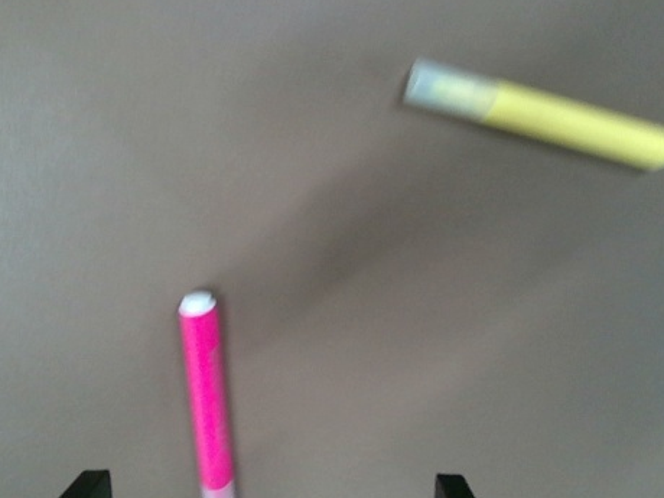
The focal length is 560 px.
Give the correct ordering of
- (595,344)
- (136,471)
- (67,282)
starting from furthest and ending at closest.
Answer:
1. (595,344)
2. (136,471)
3. (67,282)

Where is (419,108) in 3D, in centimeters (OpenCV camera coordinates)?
(3.7, -6.0, 24.4)

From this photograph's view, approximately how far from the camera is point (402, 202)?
254 mm

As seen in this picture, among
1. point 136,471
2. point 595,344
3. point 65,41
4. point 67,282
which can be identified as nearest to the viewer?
point 65,41

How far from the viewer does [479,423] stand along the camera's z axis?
29.1 cm

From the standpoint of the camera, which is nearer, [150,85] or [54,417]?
[150,85]

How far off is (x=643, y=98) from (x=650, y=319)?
0.112 m

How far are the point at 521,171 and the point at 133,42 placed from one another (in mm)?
174

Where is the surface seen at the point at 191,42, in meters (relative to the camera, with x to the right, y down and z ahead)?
(-0.055, -0.081, 0.223)

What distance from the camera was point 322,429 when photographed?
0.276m

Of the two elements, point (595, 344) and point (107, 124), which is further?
point (595, 344)

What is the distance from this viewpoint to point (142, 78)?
0.223 meters

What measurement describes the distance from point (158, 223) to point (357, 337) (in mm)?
106

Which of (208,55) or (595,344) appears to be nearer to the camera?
(208,55)

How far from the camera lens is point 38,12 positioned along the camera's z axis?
211mm

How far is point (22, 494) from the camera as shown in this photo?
25.7 cm

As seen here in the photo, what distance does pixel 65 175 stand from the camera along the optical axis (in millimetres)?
226

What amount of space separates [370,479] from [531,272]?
0.445 feet

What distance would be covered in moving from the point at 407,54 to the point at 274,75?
0.184 ft

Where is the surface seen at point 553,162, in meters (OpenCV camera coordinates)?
(0.101, -0.039, 0.261)

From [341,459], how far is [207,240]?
0.133 metres

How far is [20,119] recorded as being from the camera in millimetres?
219

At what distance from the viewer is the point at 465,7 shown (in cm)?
23.8
